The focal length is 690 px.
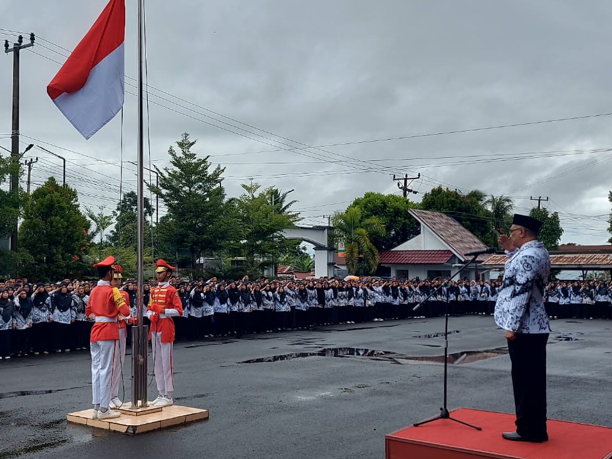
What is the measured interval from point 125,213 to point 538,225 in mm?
60132

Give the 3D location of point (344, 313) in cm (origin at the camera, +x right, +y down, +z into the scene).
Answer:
(156, 345, 2876)

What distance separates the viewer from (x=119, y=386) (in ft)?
31.2

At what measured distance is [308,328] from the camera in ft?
83.1

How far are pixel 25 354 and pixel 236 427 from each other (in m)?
9.96

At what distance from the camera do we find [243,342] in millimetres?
19489

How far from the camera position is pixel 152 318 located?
953 cm

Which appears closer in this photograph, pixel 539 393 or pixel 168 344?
pixel 539 393

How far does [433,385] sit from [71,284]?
11060 millimetres

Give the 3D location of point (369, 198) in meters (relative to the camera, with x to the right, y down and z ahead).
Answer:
(4.93, -2.49, 55.35)

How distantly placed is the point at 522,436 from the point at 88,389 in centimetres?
743

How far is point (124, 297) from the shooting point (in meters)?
8.75

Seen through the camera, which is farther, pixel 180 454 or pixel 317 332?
pixel 317 332

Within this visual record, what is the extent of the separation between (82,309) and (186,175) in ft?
49.1

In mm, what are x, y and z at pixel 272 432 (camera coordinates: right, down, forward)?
(-397, 2365, 8109)

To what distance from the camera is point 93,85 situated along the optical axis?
8.63 meters

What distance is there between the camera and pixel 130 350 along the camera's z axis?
18.3 m

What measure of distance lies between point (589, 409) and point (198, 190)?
24630 mm

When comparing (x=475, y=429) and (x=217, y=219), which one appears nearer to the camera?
(x=475, y=429)

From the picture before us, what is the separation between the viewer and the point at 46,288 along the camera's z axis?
57.0 ft

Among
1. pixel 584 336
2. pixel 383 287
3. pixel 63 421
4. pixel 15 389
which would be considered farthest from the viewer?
pixel 383 287

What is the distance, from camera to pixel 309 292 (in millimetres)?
26224

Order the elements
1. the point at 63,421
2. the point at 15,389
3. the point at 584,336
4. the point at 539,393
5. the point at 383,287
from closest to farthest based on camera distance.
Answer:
the point at 539,393 → the point at 63,421 → the point at 15,389 → the point at 584,336 → the point at 383,287
